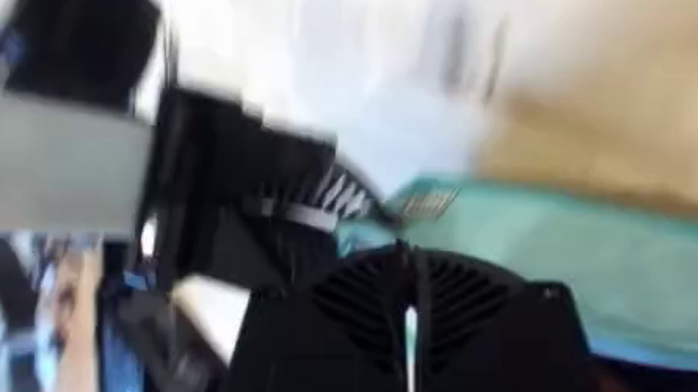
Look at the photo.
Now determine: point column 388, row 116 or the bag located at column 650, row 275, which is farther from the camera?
Point column 388, row 116.
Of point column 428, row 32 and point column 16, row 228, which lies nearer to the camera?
Point column 16, row 228.
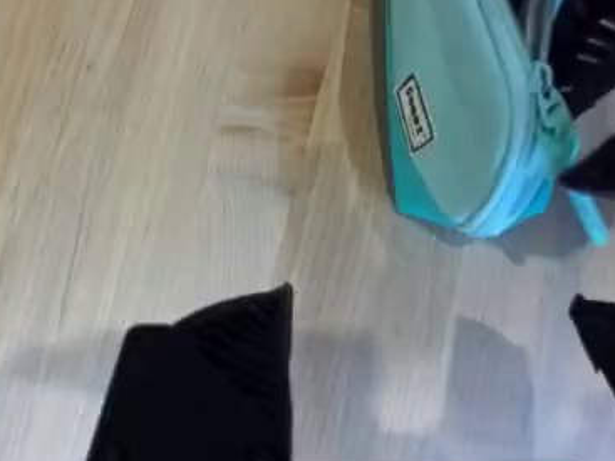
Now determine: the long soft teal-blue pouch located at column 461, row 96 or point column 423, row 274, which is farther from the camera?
Point column 423, row 274.
